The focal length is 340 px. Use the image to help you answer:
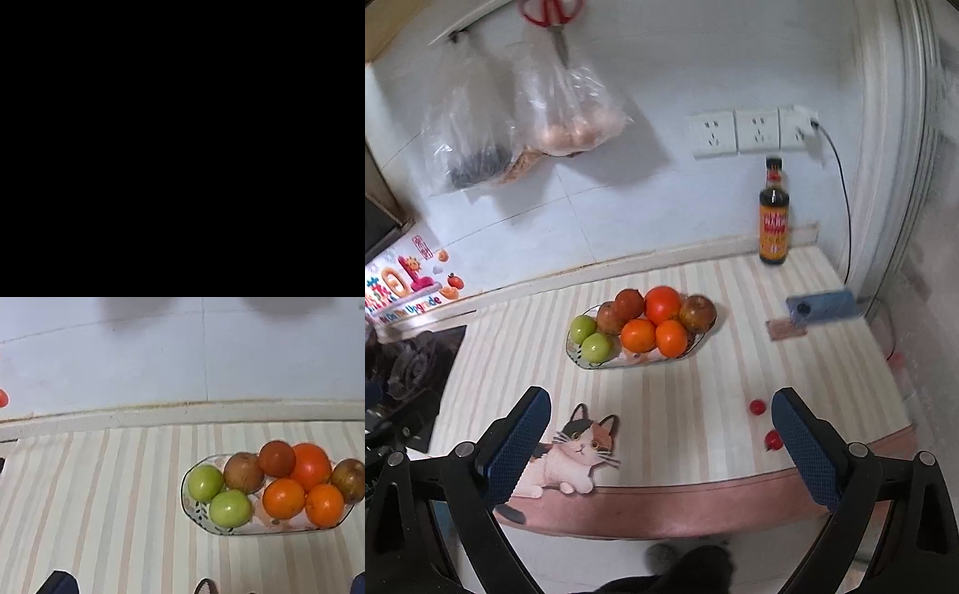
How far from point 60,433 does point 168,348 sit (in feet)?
0.98

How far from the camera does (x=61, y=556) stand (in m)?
0.47

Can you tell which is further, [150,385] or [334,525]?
[150,385]

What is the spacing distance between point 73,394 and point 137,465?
0.20m

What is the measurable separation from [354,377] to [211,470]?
34.5 centimetres

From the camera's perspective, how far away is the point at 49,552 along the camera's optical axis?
0.48 metres

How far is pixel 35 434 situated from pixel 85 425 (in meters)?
0.12

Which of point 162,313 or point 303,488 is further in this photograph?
point 162,313

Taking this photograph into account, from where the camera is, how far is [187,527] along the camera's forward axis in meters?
0.49

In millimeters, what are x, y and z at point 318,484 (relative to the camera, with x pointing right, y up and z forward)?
(200, -55, 461)

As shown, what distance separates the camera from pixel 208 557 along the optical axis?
45.2cm

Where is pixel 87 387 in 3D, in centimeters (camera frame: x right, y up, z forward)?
(-18.3, 11.3, 61.7)

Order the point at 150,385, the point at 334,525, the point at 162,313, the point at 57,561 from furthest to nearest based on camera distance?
the point at 150,385, the point at 162,313, the point at 57,561, the point at 334,525

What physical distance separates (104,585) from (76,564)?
0.06 metres

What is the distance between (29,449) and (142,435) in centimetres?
25.0

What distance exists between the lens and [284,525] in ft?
1.53

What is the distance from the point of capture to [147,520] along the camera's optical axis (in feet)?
1.67

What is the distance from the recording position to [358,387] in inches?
23.28

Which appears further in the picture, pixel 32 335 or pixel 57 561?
pixel 32 335

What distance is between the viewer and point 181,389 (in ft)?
2.03

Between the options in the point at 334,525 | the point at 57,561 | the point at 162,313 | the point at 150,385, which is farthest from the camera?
the point at 150,385

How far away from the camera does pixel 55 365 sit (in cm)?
57.9

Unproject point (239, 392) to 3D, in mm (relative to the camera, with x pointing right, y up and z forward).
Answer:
(107, 100, 619)
